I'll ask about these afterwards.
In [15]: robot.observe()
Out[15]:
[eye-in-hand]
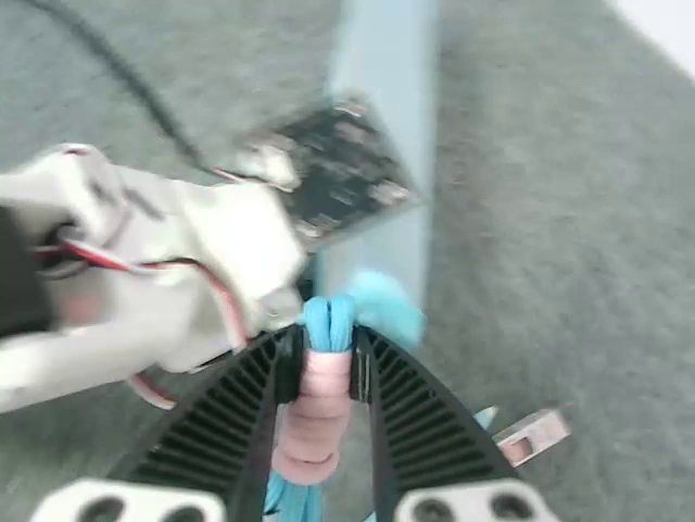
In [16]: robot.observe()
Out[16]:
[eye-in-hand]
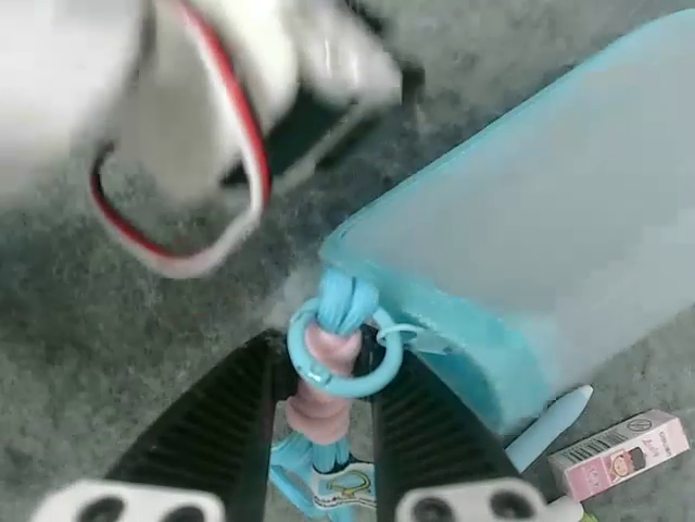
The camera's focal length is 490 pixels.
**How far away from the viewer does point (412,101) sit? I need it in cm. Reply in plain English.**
It's roughly 22.0cm from the lens.

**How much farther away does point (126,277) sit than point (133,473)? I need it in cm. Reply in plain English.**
Point (126,277) is farther by 12.3cm.

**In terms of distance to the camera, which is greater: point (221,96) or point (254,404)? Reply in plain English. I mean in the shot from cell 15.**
Point (221,96) is the more distant one.

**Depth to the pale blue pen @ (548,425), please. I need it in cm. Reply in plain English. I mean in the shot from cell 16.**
Somewhere near 22.0cm.

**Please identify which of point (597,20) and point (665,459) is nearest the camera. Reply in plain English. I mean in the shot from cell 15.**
Point (665,459) is the nearer one.

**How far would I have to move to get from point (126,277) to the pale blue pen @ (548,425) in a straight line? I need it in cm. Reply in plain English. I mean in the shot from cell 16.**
Approximately 19.3cm.

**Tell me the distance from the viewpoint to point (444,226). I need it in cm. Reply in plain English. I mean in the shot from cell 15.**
About 31.9cm from the camera.

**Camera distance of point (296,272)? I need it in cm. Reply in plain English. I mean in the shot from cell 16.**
I'd say 21.0cm.

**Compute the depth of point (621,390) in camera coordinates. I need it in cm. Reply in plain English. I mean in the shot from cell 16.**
Depth: 23.0cm.

